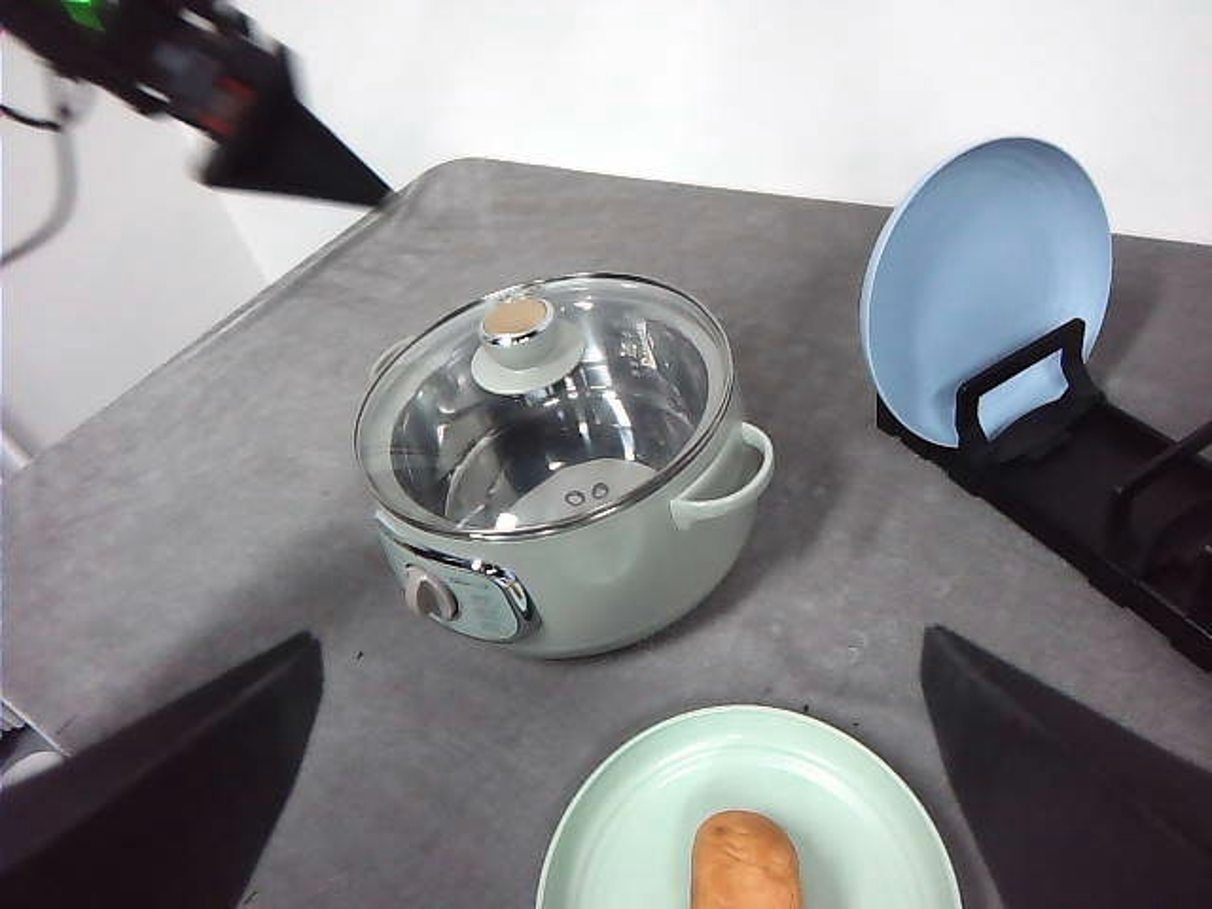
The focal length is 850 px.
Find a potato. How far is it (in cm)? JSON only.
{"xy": [743, 862], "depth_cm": 39.5}
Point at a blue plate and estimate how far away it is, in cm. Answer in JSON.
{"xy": [991, 256], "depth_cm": 57.4}
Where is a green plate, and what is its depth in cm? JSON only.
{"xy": [864, 837], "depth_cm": 43.4}
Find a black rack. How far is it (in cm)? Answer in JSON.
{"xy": [1125, 493], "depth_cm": 47.4}
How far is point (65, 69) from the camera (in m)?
0.370
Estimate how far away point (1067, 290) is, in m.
0.593
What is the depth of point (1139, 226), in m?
0.734
